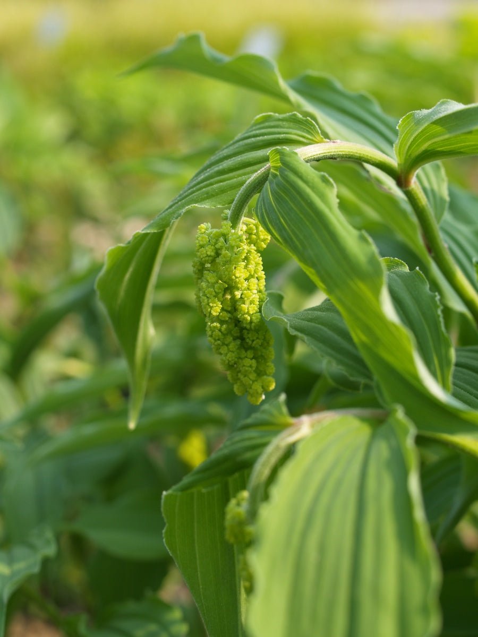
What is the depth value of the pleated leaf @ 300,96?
About 39.0 cm.
